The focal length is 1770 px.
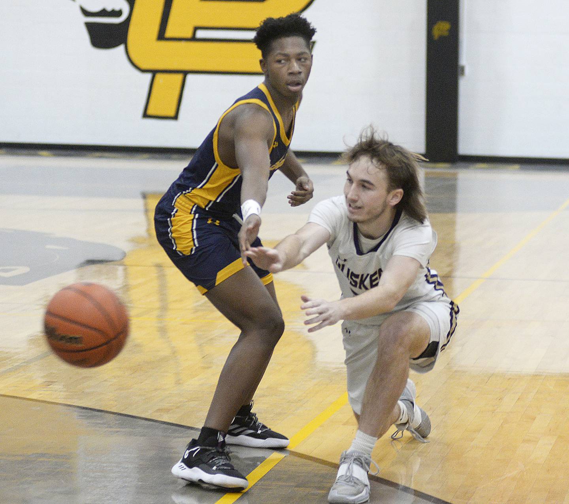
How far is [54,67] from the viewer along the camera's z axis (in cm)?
3037

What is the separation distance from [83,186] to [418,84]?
6272 millimetres

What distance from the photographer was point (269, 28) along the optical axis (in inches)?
265

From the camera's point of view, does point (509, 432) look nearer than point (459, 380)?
Yes

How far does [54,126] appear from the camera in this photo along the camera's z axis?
30.7 metres

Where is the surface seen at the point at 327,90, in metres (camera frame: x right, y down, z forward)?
(0.69, -2.58, 28.23)

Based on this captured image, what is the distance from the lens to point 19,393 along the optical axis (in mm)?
8547

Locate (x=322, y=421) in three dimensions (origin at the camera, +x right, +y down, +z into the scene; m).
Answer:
(0.17, 0.75, 7.86)

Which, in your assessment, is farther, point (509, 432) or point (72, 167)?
point (72, 167)

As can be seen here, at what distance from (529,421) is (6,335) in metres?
3.96

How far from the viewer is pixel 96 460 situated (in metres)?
6.85

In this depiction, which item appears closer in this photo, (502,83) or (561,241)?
(561,241)

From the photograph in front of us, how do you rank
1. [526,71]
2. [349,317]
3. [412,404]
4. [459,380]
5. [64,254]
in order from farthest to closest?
[526,71] > [64,254] > [459,380] > [412,404] > [349,317]

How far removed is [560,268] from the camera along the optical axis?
1434 centimetres

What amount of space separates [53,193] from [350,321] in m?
15.9

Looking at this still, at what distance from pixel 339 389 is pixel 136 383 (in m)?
1.02

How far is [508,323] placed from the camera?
11.2m

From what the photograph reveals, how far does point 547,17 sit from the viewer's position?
84.9 ft

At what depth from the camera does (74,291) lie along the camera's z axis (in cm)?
737

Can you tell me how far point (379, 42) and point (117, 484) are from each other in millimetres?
21561

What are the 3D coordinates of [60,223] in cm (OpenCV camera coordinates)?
(-235, -30, 1856)

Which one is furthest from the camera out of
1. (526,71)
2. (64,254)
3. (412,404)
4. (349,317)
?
(526,71)

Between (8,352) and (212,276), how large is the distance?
359 cm
